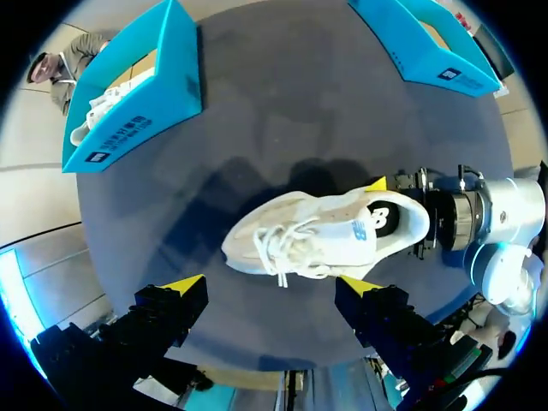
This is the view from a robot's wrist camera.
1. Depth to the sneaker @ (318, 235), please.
The depth is 7.6 inches.
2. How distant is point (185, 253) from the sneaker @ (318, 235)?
Around 10.2 inches.
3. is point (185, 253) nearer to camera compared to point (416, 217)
no
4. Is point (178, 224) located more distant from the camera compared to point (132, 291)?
no
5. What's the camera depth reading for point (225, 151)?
Estimated at 11.2 inches.
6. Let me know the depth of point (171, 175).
Close to 11.8 inches.
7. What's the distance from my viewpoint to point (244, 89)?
Roughly 10.5 inches.
